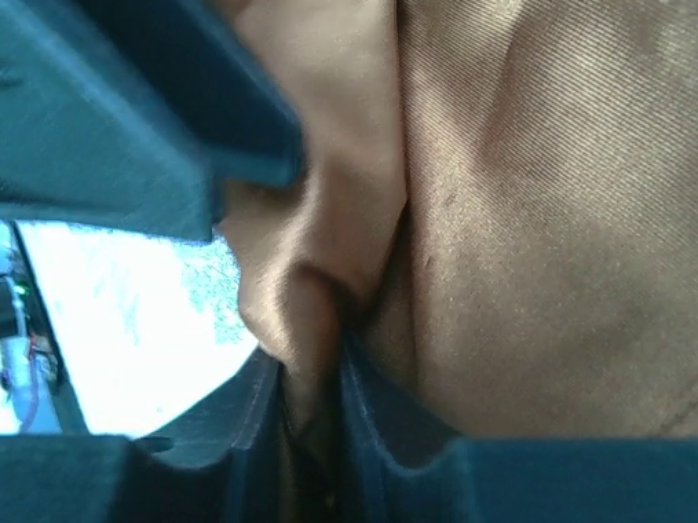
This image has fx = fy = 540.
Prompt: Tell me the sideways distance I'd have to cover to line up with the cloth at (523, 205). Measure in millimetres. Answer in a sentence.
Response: It comes to 41 mm to the right.

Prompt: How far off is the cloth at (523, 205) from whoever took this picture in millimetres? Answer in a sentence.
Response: The depth is 104 mm.

